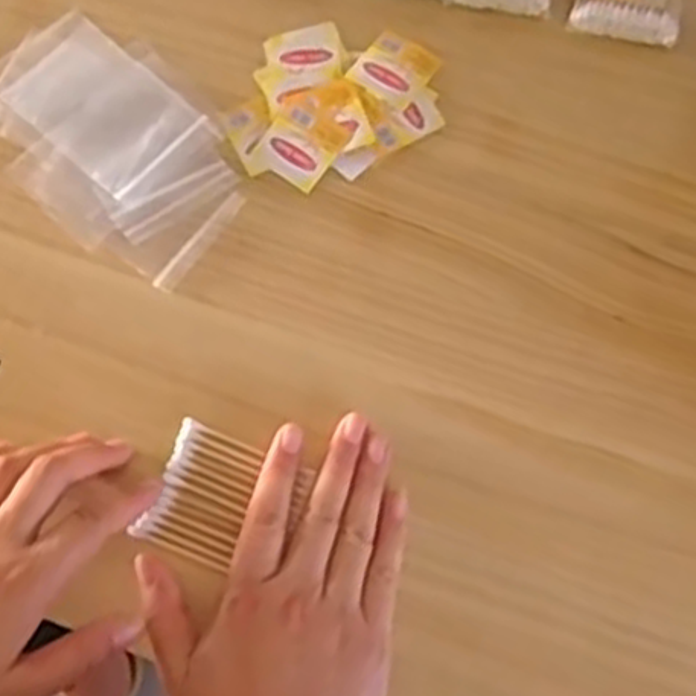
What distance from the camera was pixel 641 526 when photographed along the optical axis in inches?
20.83

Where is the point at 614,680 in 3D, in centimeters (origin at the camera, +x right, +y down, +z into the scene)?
(12.1, 15.2, 51.3)

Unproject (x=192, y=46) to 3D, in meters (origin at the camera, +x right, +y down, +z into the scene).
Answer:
(-0.088, -0.171, 0.594)

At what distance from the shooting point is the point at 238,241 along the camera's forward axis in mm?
554

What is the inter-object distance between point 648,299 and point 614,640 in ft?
0.552

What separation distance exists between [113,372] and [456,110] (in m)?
0.236

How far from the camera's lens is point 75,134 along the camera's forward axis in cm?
56.4

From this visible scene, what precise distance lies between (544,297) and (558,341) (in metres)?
0.024

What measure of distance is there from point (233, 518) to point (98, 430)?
3.10 inches

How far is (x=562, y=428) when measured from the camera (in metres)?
0.540

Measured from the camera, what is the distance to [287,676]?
18.00 inches

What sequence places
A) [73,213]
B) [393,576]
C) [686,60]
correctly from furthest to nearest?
[686,60], [73,213], [393,576]

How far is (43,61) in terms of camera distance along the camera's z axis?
1.896 ft

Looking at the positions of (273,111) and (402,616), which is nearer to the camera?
(402,616)

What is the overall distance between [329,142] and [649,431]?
220 mm

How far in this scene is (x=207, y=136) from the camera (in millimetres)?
569

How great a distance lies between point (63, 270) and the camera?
0.538m

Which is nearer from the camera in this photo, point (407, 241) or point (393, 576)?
point (393, 576)

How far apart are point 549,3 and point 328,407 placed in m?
0.269

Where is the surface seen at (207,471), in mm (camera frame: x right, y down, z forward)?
(-67, 59, 510)

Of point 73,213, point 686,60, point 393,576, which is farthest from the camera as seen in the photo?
point 686,60

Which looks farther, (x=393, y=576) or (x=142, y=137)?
(x=142, y=137)

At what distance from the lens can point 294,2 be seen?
0.606 meters
